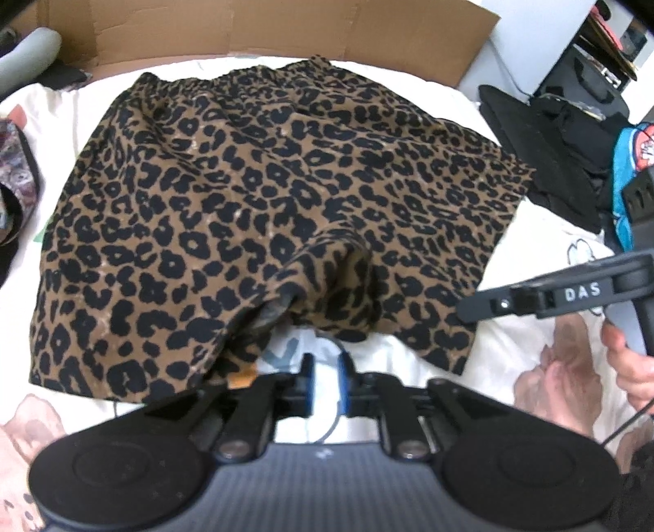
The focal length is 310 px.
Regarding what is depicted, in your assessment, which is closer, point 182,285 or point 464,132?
point 182,285

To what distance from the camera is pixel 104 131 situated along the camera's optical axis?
202 mm

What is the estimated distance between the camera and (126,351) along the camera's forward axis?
15.6 cm

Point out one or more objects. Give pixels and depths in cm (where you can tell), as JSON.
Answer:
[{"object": "leopard-print garment", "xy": [261, 196], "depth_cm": 22.1}, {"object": "white printed sheet", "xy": [527, 356], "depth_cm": 22.0}, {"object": "cardboard box", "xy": [245, 32]}]

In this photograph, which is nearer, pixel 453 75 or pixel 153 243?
pixel 153 243

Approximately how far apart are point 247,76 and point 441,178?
22.6cm

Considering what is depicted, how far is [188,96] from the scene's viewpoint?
0.756 ft

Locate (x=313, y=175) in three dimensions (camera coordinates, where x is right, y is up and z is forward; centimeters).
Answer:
(-1.0, 9.3, 23.2)

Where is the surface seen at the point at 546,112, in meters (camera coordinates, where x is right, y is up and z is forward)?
(0.417, 0.335, 0.377)

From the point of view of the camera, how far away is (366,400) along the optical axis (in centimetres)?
9.6

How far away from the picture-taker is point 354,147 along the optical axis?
235 millimetres

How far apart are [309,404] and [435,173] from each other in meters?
0.252

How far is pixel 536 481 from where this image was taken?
4.0 cm

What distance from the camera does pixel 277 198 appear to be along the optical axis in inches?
8.70

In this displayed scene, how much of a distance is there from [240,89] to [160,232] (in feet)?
0.569

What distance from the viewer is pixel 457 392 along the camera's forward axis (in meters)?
0.084

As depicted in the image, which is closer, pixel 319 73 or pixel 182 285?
pixel 182 285

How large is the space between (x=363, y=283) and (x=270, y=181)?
12.0cm
